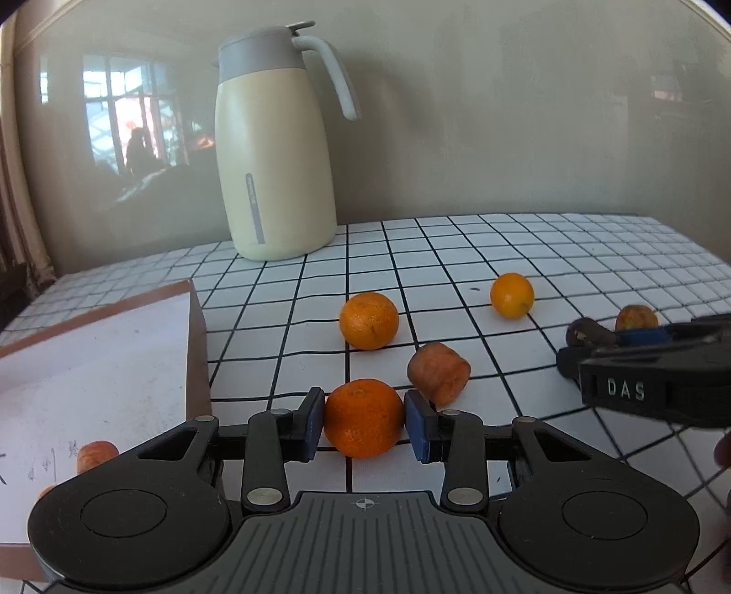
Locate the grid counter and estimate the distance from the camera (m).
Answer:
(571, 256), 0.334 m

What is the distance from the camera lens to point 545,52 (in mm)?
358

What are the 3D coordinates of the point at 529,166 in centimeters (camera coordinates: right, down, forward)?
(25.9, -23.7, 45.9)

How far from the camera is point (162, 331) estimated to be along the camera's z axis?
0.25 meters

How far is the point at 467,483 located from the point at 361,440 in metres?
0.07

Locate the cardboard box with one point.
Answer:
[92, 366]

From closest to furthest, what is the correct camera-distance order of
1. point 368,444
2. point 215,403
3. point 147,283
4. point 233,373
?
point 368,444, point 215,403, point 233,373, point 147,283

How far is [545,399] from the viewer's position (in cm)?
17.7

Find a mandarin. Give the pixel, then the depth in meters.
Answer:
(363, 418), 0.132 meters

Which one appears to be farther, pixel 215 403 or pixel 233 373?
pixel 233 373

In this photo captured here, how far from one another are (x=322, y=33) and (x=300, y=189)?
0.842ft

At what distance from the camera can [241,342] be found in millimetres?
252

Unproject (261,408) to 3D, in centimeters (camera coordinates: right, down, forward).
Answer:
(-6.2, 5.5, 19.3)

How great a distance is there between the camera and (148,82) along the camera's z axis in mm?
358

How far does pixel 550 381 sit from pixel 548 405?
0.068 feet

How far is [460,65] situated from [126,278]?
56.7 centimetres

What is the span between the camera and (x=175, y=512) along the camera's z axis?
50 millimetres

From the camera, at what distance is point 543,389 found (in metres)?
0.18

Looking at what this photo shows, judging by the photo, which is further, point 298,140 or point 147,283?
point 147,283

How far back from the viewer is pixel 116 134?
0.39 meters
